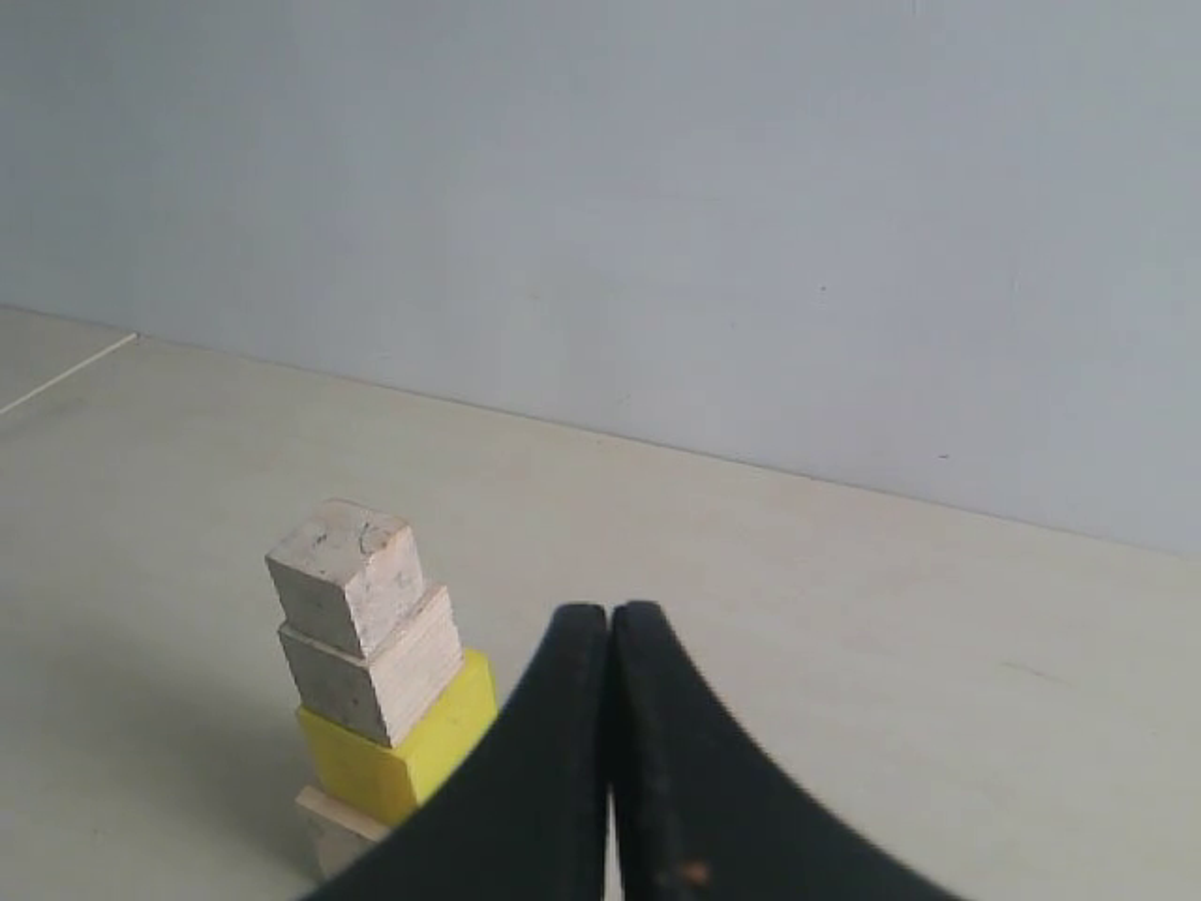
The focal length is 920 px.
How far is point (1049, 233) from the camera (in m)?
0.556
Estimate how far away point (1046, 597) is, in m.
0.607
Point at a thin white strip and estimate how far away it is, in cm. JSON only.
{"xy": [132, 336], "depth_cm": 103.9}
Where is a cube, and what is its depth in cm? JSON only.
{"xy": [348, 580], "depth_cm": 33.6}
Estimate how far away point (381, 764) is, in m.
0.389
